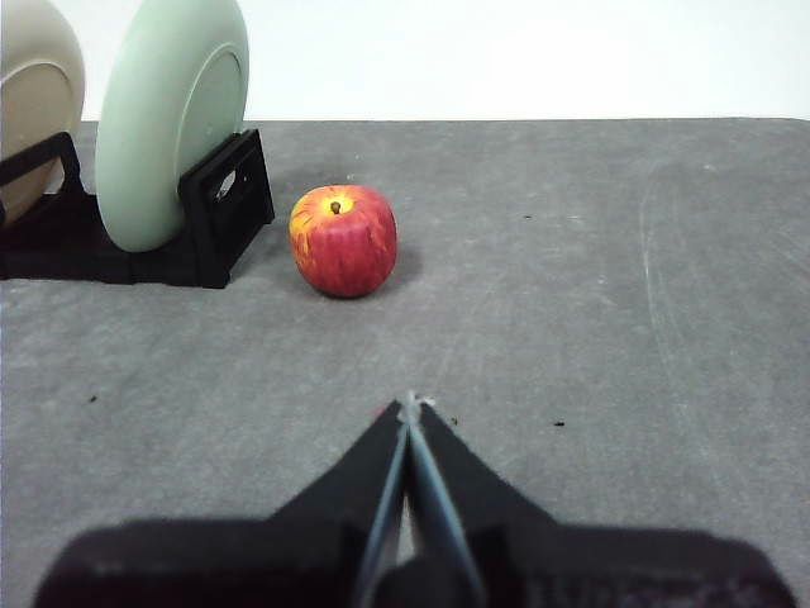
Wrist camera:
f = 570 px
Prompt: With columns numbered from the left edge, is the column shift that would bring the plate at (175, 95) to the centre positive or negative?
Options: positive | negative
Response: positive

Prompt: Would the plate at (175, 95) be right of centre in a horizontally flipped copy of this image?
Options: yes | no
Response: yes

